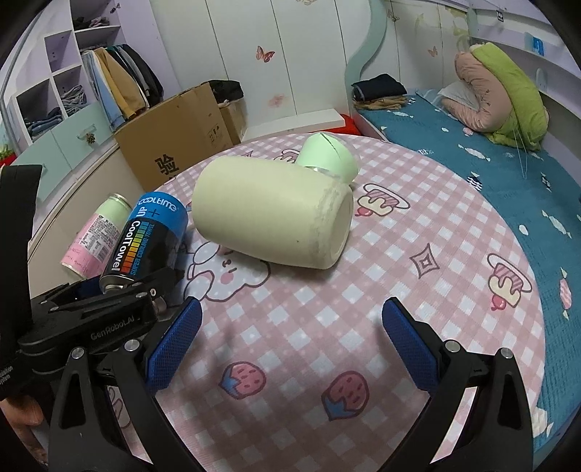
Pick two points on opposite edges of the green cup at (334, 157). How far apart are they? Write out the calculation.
True size ~ 5.6 cm
Endpoints: (302, 145), (359, 167)
Apparent size = sqrt((359 - 302)**2 + (167 - 145)**2) = 61 px
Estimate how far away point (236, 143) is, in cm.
124.8
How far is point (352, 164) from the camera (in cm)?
19.3
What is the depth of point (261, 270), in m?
0.18
